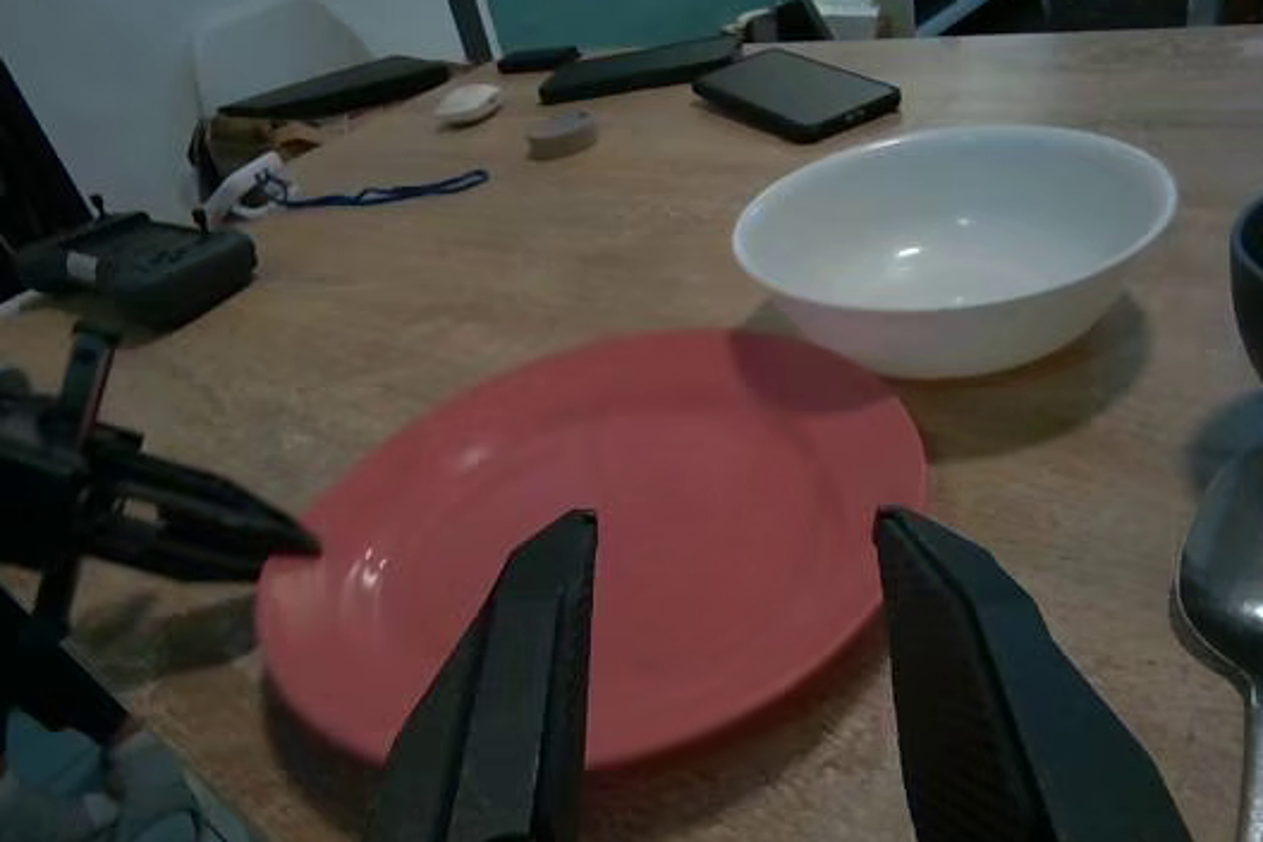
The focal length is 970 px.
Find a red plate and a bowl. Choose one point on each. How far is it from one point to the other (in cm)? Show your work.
Red plate: pixel (735, 460), depth: about 32.4 cm
Bowl: pixel (953, 252), depth: about 38.1 cm
Offset in the image plane: about 12.2 cm
Depth offset = 38.1 - 32.4 = 5.7 cm
Straight-line distance = sqrt(offset in the image plane^2 + depth offset^2) = sqrt(12.2^2 + 5.7^2) = 13.5 cm
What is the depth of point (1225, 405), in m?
0.294
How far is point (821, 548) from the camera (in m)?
0.279
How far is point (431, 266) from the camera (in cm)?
56.5
